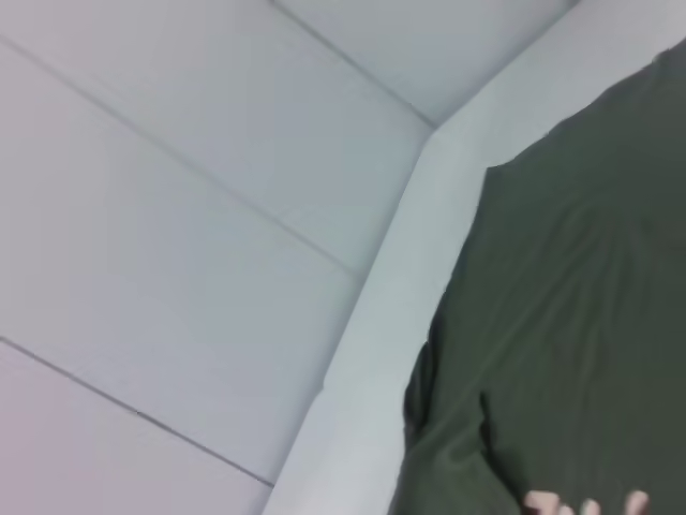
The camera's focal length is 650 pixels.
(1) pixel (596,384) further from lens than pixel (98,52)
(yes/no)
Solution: no
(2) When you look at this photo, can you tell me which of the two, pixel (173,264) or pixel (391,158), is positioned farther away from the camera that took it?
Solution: pixel (391,158)
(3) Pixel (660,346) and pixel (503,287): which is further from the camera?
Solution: pixel (503,287)
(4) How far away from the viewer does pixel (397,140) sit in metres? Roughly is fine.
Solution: 1.32
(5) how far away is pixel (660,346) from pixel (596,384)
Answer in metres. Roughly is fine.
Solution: 0.06
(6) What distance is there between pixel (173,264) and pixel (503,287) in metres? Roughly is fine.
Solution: 0.56
